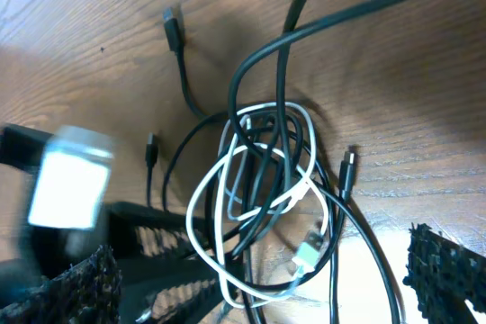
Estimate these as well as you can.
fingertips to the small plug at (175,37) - 25 centimeters
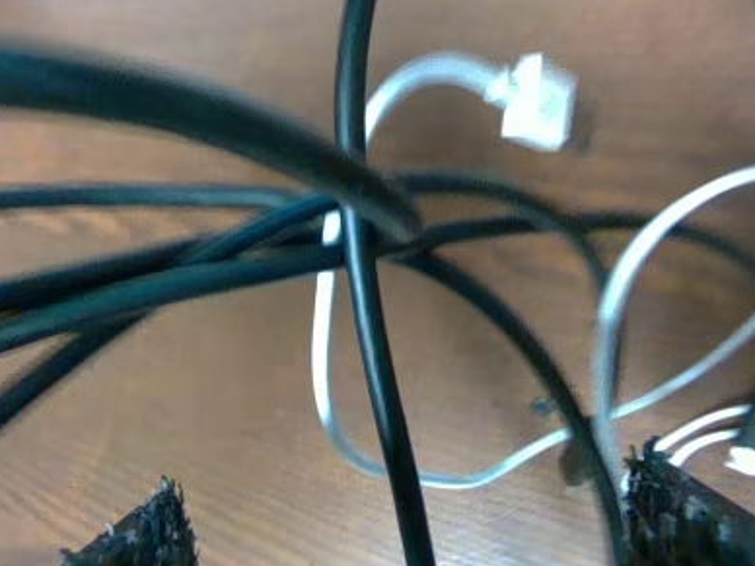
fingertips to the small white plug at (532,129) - 24 centimeters
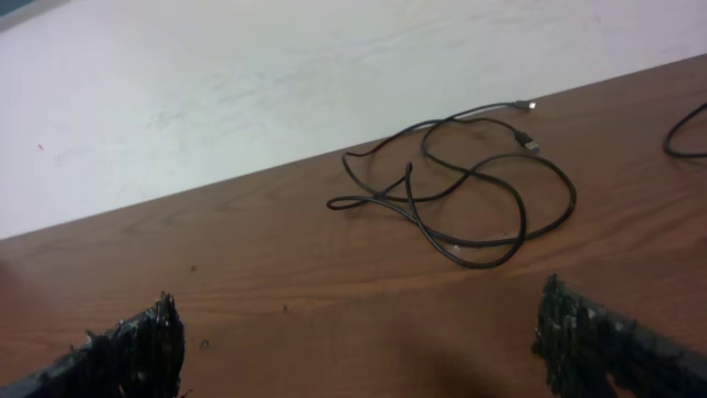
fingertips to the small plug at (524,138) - 43 centimeters
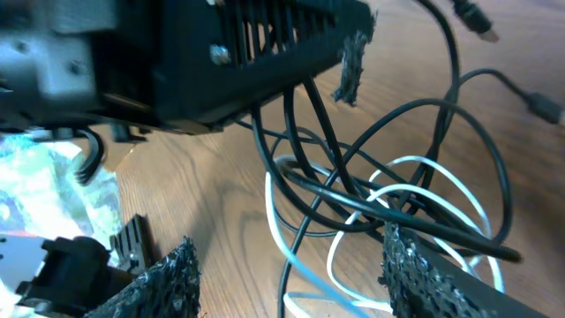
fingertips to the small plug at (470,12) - 15 centimeters
